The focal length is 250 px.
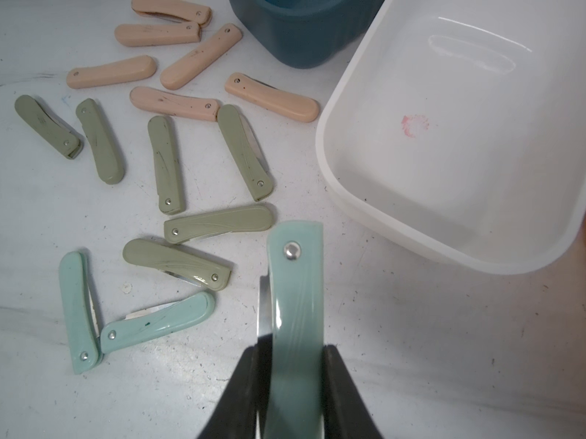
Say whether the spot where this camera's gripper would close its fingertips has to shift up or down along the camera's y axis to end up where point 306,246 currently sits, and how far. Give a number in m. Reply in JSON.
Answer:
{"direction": "up", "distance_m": 0.041}

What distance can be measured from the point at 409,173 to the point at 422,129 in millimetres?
44

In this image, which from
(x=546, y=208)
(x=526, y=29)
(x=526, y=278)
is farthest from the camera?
(x=526, y=29)

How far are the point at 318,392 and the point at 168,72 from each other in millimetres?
301

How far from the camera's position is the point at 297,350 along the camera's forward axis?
0.082 m

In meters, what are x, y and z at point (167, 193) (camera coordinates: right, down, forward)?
(-0.116, -0.022, 0.227)

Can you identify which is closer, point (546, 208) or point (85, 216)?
point (546, 208)

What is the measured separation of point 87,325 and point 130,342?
4.2 centimetres

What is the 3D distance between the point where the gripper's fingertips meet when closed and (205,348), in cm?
13.7

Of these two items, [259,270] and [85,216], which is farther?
[85,216]

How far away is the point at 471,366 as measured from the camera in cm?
18.5

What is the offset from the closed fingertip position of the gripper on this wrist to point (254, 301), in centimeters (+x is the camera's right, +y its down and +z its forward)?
(-3.2, 1.4, 11.2)

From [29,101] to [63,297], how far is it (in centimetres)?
21.0

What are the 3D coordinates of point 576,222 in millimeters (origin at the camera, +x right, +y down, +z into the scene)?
(163, 2, 142)

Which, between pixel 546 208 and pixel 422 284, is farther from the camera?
pixel 422 284

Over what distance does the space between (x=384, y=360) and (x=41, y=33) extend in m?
0.505

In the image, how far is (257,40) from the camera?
260 mm

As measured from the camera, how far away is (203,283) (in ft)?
0.674

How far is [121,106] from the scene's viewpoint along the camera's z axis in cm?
26.5

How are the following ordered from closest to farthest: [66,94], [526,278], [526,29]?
[526,278]
[526,29]
[66,94]

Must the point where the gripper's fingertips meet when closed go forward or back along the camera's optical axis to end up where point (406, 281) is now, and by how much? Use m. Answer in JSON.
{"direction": "forward", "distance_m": 0.108}

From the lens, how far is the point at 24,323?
0.709 feet

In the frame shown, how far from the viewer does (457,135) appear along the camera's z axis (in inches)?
9.01

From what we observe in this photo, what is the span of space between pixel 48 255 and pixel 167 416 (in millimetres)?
178

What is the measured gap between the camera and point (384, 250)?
0.210m

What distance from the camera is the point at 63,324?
21.4 cm

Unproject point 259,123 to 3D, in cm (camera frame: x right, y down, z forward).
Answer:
(-3.4, -9.0, 24.7)
